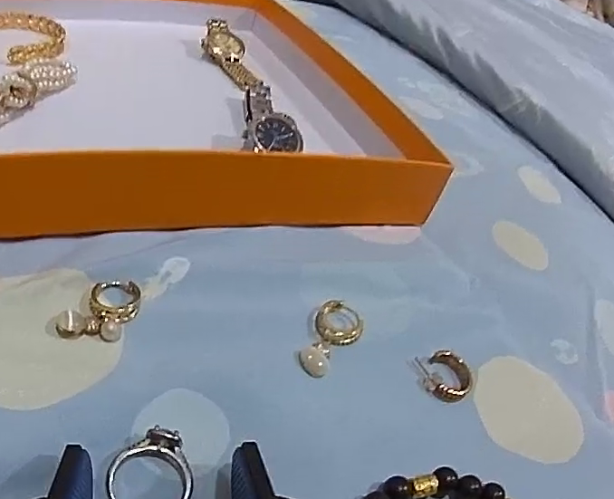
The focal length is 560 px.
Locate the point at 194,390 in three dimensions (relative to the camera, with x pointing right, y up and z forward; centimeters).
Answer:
(-2.9, -3.7, 14.0)

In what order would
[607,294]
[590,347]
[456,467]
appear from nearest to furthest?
[456,467], [590,347], [607,294]

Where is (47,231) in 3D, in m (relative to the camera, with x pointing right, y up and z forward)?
(-0.079, 0.007, 0.159)

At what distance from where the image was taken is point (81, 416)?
12.3 centimetres

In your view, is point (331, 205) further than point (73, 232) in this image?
Yes

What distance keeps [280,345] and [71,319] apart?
6.1cm

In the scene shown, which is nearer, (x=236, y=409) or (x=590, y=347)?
(x=236, y=409)

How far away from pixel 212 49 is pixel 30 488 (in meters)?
0.257

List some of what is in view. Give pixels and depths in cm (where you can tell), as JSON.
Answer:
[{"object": "bracelet", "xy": [432, 483]}, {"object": "orange box", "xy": [160, 193], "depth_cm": 16.9}, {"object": "gold cuff", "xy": [13, 36], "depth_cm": 25.8}, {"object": "pearl drop", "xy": [332, 335], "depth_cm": 17.1}, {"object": "silver ring", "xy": [151, 489]}]

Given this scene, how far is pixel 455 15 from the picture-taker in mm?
472

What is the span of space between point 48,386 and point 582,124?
401mm

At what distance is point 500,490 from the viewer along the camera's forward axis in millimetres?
143

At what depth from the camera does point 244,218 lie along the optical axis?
0.635 ft

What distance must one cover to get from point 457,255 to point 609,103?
38.6 cm

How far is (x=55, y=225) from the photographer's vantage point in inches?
6.23

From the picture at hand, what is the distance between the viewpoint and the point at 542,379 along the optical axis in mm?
196

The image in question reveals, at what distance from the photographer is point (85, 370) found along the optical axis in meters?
0.132

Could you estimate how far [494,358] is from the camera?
194mm
